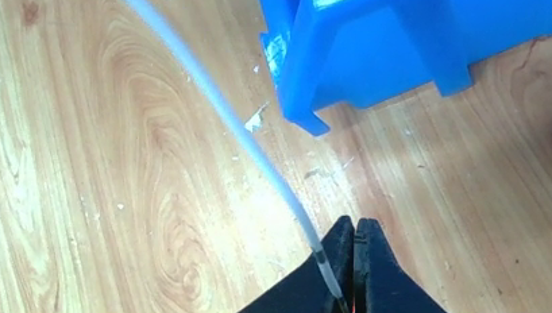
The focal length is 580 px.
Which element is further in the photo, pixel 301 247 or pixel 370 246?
pixel 301 247

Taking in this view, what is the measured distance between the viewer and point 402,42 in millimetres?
213

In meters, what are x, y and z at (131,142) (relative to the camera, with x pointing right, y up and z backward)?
(-0.076, 0.008, -0.335)

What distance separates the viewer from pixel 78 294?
12.92 inches

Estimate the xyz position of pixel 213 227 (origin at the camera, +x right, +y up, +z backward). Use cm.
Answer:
(-3.0, -3.6, -30.3)

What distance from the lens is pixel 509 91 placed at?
9.92 inches

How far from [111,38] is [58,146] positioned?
68 mm

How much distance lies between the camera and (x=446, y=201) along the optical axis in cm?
25.5

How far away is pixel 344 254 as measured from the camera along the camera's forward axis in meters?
0.12

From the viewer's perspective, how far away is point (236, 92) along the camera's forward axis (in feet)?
1.03

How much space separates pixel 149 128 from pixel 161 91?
0.85 inches

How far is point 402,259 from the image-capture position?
258 millimetres

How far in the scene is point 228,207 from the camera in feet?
0.99

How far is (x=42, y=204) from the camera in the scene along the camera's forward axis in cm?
35.1

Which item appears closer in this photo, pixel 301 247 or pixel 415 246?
pixel 415 246

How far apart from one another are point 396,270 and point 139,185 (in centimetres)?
24.1

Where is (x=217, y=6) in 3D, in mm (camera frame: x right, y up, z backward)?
(-30, 83, -330)

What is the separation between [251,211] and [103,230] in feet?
0.29

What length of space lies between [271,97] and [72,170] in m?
0.12

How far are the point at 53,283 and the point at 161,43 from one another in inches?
5.61

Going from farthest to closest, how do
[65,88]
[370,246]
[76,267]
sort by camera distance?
[65,88]
[76,267]
[370,246]

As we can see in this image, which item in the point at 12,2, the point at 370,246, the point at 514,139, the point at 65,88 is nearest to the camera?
the point at 370,246

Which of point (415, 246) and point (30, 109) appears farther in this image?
point (30, 109)
